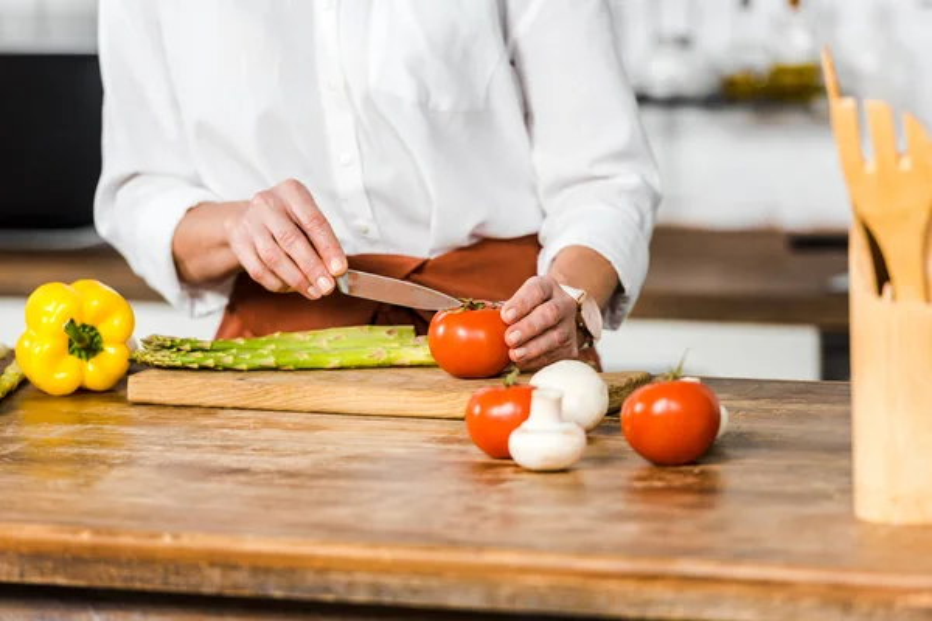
- the bunch of asparagus at x=291, y=351 measured length: 0.2 m.
- est. length of the green asparagus spear at x=285, y=357: 0.2 m.
- width (the yellow bell pepper at x=75, y=337): 0.1 m.
- less depth (the red tomato at x=671, y=421 vs the green asparagus spear at x=285, y=357): The red tomato.
